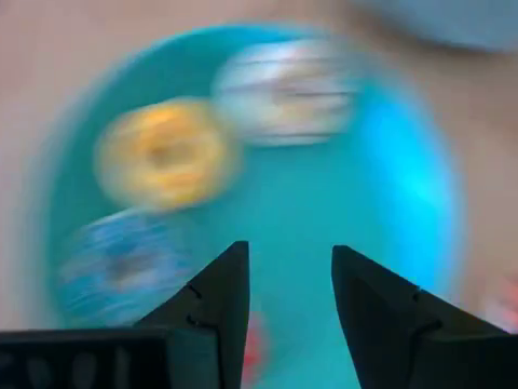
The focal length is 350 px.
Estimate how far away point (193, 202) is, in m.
0.19
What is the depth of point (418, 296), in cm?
7.3
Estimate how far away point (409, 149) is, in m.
0.21
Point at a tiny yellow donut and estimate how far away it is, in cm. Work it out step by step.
Location: (164, 152)
Endpoints: (100, 173), (226, 141)
Span in the image = sqrt((226 - 100)^2 + (173 - 141)^2) = 130 px
Real span ≈ 6.7 cm
Depth = focal length * real span / span in the image = 350 * 6.7 / 130 = 18.0 cm
